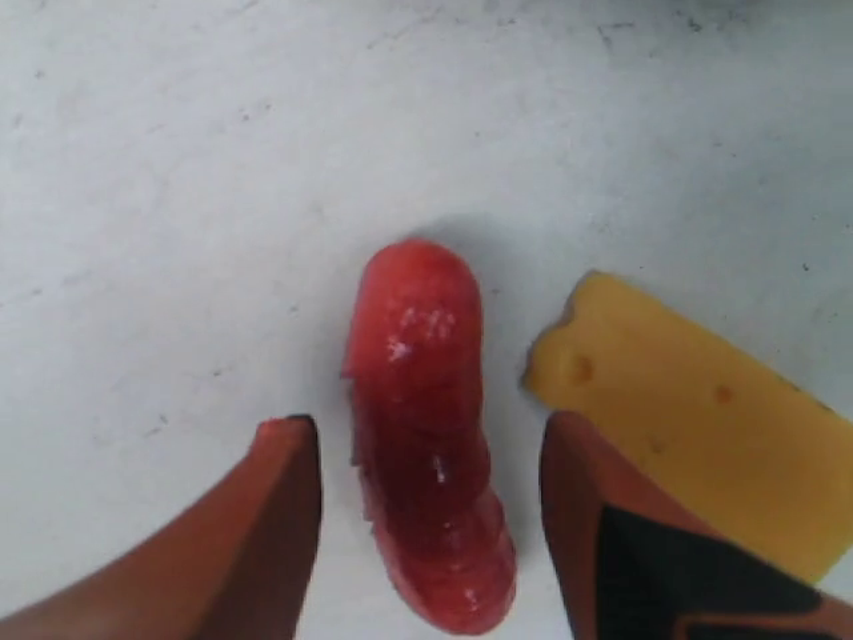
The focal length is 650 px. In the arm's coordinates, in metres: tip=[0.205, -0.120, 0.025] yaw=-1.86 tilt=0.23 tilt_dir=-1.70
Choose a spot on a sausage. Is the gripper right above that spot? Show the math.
Sausage: at (420, 402)
Going straight down, the gripper lands at: (424, 443)
Gap right in the picture ≈ 0.000 m
Gap up in the picture ≈ 0.008 m
Picture right, in the arm's axes = (cos(yaw), sin(yaw)) = (cos(-1.86), sin(-1.86)) = (-0.285, -0.958)
Picture up, in the arm's axes = (-sin(yaw), cos(yaw)) = (0.958, -0.285)
Move = gap right · picture right + gap up · picture up = 0.000 · (-0.285, -0.958) + 0.008 · (0.958, -0.285) = (0.008, -0.002) m
Target = tip + move = (0.205, -0.120) + (0.008, -0.002) = (0.213, -0.122) m
Distance to move = √(0.008² + (-0.002)²) = 0.008 m
Lined up (within 0.02 m)? 0.008 < 0.02, so yes
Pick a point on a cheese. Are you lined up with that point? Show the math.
Cheese: at (700, 420)
Going straight down, the gripper lands at: (424, 443)
Gap right in the picture ≈ 0.056 m
Gap up in the picture ≈ 0.002 m
Picture right, in the arm's axes = (cos(yaw), sin(yaw)) = (cos(-1.86), sin(-1.86)) = (-0.285, -0.958)
Picture up, in the arm's axes = (-sin(yaw), cos(yaw)) = (0.958, -0.285)
Move = gap right · picture right + gap up · picture up = 0.056 · (-0.285, -0.958) + 0.002 · (0.958, -0.285) = (-0.014, -0.054) m
Target = tip + move = (0.205, -0.120) + (-0.014, -0.054) = (0.191, -0.174) m
Distance to move = √((-0.014)² + (-0.054)²) = 0.056 m
Lined up (within 0.02 m)? 0.056 ≥ 0.02, so no
